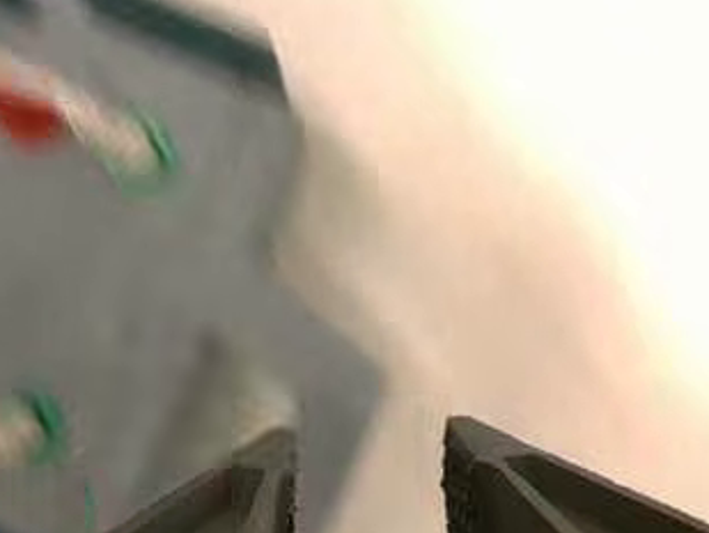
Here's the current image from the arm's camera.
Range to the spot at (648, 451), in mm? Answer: 279 millimeters
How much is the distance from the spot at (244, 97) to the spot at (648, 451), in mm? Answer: 160 millimeters
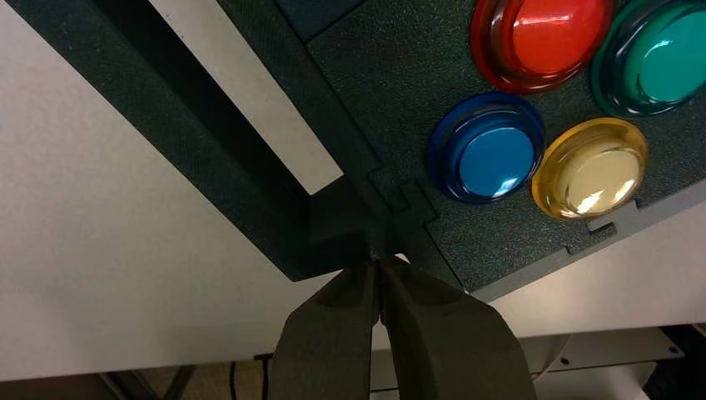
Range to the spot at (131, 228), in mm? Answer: 215 millimeters
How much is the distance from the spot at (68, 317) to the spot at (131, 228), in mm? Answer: 97 millimeters
